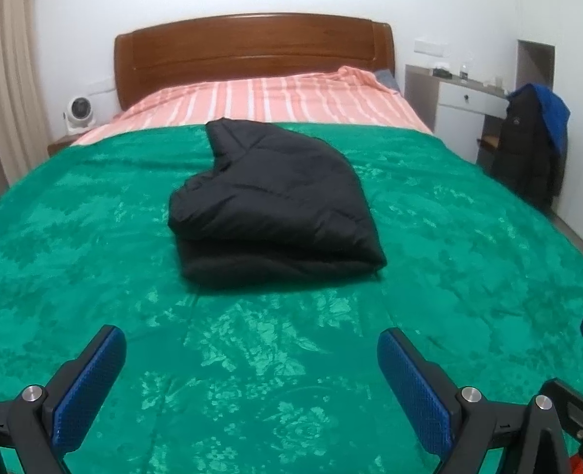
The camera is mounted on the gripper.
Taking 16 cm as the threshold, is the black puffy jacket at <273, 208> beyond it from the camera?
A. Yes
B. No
A
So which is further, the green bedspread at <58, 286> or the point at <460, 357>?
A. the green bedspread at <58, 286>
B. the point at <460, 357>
A
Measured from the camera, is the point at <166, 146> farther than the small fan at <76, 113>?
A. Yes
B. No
B
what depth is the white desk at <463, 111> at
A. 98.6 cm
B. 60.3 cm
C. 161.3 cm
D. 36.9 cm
C
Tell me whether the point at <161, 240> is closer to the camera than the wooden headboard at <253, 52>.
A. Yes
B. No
A
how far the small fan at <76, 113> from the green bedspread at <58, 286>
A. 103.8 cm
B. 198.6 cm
B
